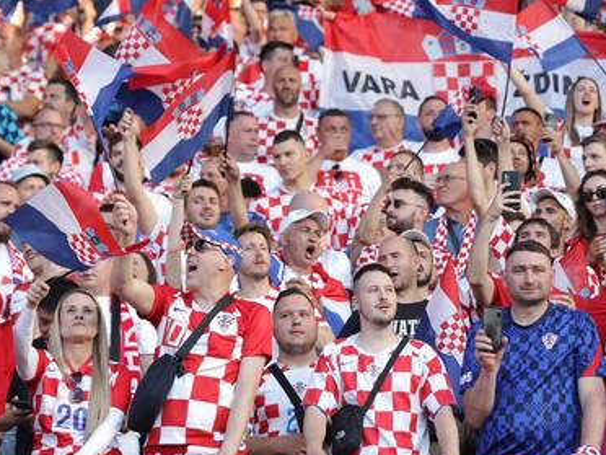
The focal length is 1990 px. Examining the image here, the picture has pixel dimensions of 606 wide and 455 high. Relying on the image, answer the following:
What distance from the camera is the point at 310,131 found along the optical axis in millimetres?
16208

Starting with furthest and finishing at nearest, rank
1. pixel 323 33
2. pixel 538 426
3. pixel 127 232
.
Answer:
pixel 323 33, pixel 127 232, pixel 538 426

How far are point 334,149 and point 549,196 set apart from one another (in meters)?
2.13

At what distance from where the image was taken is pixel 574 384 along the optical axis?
1015 cm

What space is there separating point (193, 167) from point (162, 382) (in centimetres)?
484

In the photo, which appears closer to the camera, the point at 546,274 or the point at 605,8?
the point at 546,274

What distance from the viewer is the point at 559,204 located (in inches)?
526

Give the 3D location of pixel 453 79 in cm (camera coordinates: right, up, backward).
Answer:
(118, 116, -1559)

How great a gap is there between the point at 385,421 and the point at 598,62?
5966mm

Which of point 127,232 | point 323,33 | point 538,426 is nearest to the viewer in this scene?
point 538,426

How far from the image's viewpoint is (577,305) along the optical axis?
38.4ft

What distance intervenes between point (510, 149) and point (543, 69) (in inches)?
75.4

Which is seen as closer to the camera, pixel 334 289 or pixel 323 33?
pixel 334 289

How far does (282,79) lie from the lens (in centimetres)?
1606

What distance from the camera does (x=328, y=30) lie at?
16.5 metres

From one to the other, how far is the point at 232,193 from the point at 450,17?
2.11 metres

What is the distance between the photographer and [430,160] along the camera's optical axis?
49.9 feet

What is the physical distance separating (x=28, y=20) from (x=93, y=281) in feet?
28.1

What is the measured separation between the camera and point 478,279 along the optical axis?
1159 centimetres

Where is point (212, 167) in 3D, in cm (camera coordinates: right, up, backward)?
(-62, 42, -1375)

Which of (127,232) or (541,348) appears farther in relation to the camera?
(127,232)

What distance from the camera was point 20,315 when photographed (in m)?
11.4

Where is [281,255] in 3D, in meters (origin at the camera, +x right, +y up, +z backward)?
(-0.14, -0.18, -12.89)
